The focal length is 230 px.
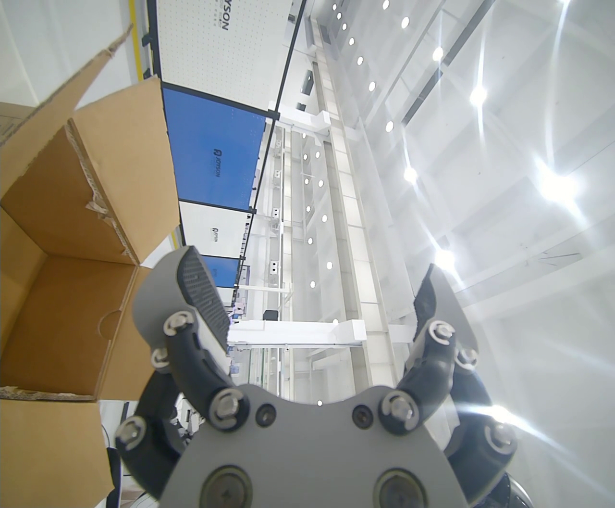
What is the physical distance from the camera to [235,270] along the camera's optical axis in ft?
15.20

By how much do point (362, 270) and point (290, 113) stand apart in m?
4.97

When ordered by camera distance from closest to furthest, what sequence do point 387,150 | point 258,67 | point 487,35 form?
point 258,67
point 487,35
point 387,150

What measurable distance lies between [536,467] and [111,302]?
4994 mm

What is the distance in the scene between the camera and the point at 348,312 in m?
5.69

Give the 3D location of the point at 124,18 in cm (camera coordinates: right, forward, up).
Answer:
(-128.4, 136.4, 158.6)

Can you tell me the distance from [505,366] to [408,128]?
4907 millimetres

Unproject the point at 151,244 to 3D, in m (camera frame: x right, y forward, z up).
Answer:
(-0.315, 0.435, 0.019)

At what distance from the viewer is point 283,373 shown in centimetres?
663.9

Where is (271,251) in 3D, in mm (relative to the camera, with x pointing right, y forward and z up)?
(-1374, 7569, 67)

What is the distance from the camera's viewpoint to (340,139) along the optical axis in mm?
6578

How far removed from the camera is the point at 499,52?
3294 mm

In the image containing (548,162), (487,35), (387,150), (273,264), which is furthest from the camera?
(273,264)

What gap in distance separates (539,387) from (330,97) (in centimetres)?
831.2

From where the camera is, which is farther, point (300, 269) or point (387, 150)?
point (300, 269)

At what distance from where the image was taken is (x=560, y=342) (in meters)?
2.67

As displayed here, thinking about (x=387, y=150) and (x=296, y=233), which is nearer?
(x=387, y=150)

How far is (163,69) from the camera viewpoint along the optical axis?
186.0 centimetres

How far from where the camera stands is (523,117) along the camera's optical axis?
3.10 meters

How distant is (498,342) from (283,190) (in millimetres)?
7044

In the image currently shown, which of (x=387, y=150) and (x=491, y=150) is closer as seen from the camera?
(x=491, y=150)

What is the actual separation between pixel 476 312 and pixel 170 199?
4663mm

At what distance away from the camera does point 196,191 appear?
114.91 inches
